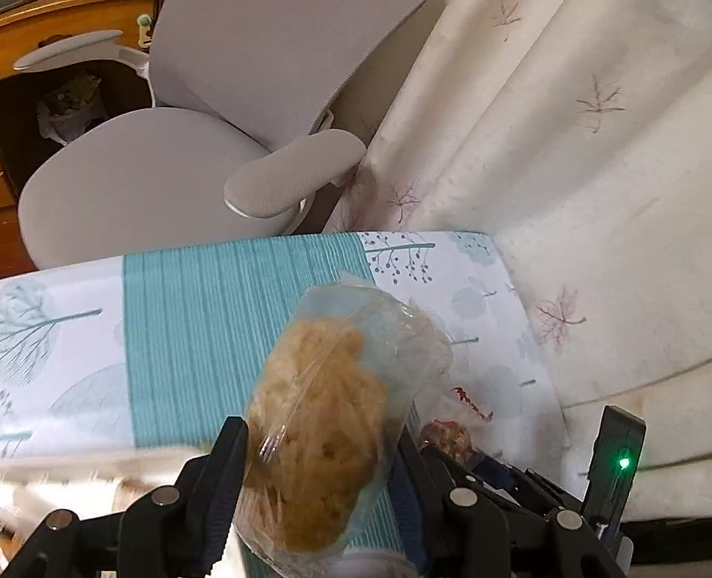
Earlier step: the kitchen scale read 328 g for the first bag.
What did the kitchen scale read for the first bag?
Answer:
The scale read 328 g for the first bag.
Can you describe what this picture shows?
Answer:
Black gripper jaws hold a clear bag of light brown food above a table with a teal and white cloth, with a grey chair and a pale curtain behind it.
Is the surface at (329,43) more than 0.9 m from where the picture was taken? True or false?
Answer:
False.
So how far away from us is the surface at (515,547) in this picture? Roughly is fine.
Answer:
0.06 m.
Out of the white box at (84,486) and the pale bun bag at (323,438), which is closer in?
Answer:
The pale bun bag.
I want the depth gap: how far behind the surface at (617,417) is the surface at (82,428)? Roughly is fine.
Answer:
0.05 m.
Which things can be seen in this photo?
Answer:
A clear plastic bag of light brown food, black gripper jaws, a patterned tablecloth, a grey chair, a curtain and part of a white container are in view.
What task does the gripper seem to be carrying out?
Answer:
Moving a bag of food
